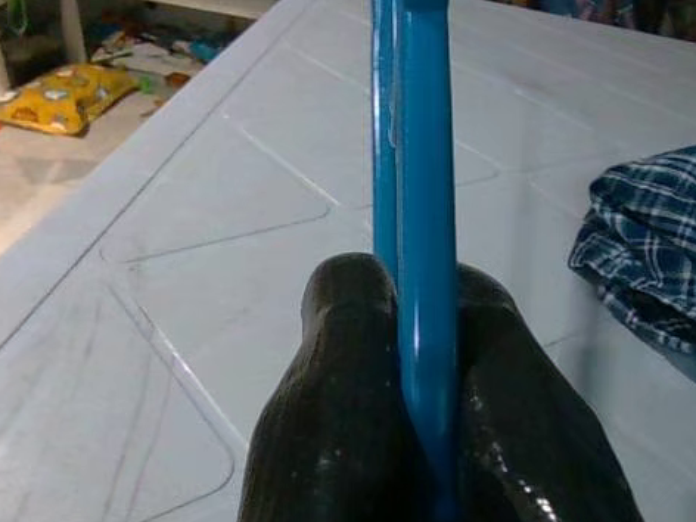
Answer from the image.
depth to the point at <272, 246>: 12.3 inches
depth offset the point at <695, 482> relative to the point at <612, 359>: -2.0 inches
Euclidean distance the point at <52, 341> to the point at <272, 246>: 4.4 inches
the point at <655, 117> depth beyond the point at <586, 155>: 3.8 inches
